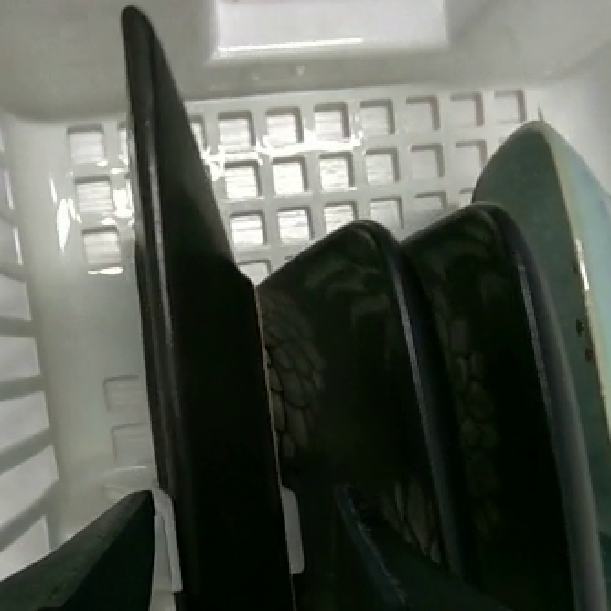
[request] Please say whether the pale mint plate located at column 538, row 178 lies to the right of the robot's hand.
A. No
B. Yes
[reply] B. Yes
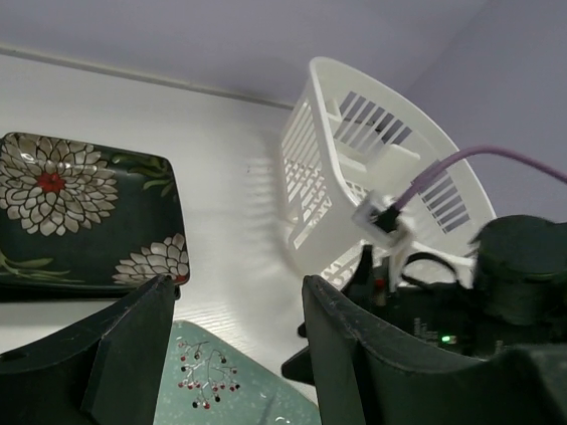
[request] Please say whether the flowered plate located at column 84, row 215 lies to the right of the robot's hand.
A. Yes
B. No
[reply] B. No
